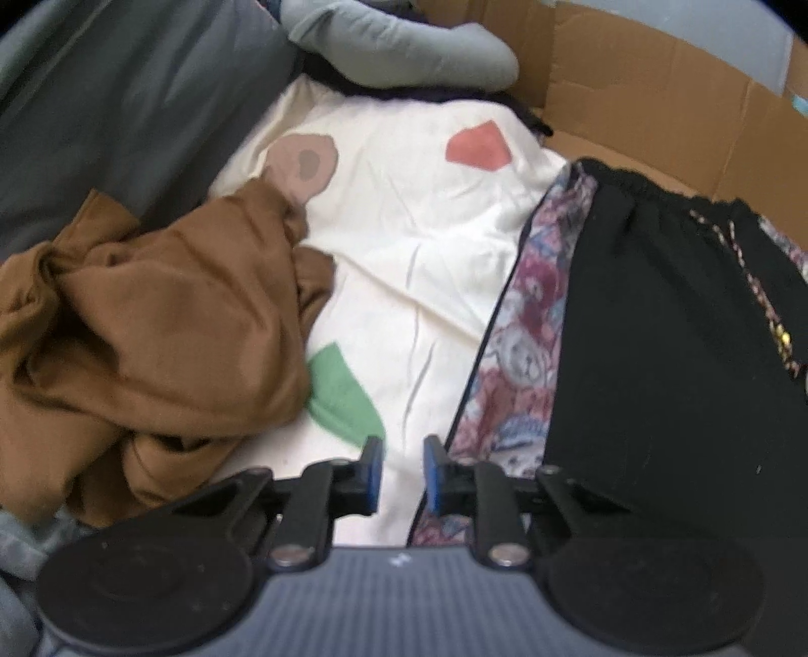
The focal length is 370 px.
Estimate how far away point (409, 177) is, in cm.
27.9
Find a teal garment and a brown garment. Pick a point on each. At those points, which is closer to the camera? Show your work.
Teal garment: at (338, 405), depth ≈ 19.4 cm
Brown garment: at (144, 352), depth ≈ 13.7 cm
Compare the depths: 13.7 < 19.4
Answer: brown garment
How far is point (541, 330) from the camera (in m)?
0.210
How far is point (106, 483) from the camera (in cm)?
13.2
